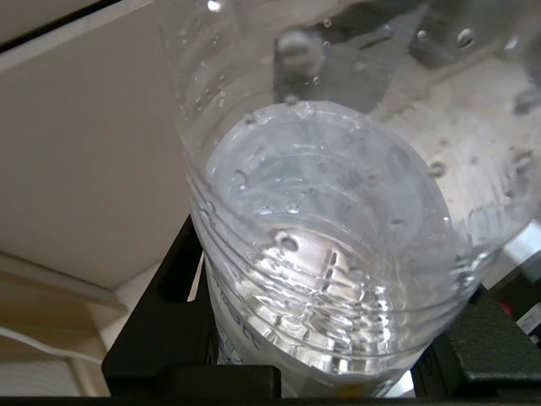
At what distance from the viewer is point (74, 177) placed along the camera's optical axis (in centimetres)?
39.1

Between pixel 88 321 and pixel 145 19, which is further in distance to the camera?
pixel 88 321

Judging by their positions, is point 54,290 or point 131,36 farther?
point 54,290

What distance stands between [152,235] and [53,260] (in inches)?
6.09

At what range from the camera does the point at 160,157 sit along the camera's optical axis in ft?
1.477

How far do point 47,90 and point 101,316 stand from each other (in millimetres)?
464

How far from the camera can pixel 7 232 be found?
1.298 ft

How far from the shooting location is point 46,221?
0.421 meters

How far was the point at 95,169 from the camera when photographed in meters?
0.399

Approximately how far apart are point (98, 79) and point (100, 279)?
1.389 ft

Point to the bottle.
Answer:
(328, 226)

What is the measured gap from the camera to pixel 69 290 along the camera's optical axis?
20.94 inches

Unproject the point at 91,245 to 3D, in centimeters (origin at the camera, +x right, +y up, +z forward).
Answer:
(-25.7, -6.1, 51.9)

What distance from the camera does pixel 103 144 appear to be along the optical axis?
37.8cm

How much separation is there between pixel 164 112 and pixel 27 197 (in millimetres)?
164

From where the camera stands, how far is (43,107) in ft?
0.994

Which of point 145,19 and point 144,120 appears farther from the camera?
point 144,120

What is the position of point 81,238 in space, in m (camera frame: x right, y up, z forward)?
(-0.255, -0.048, 0.490)
